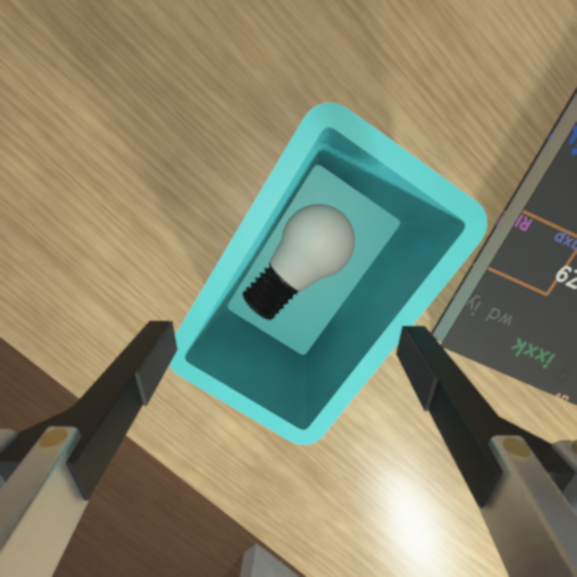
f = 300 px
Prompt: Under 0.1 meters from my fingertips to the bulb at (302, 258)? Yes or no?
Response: Yes.

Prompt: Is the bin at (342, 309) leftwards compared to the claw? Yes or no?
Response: No.

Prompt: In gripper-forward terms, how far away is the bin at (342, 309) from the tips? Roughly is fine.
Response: 0.07 meters.

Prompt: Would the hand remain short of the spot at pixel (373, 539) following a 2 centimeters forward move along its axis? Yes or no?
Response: Yes.

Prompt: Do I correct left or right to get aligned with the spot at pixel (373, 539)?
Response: My answer: right.

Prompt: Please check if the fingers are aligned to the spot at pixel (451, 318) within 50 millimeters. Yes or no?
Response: No.

